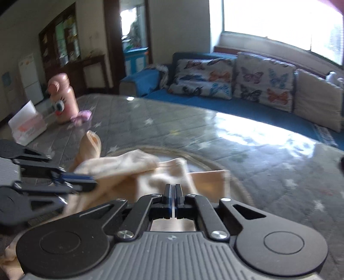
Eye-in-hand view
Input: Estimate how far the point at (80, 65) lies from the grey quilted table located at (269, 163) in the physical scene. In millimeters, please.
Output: 2632
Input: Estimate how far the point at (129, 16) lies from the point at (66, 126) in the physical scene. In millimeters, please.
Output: 4038
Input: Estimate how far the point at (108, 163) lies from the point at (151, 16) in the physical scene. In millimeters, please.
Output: 2123
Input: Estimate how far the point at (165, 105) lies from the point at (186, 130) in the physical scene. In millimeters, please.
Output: 150
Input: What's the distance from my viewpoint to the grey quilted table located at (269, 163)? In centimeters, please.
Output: 25.6
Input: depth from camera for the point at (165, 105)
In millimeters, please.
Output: 461
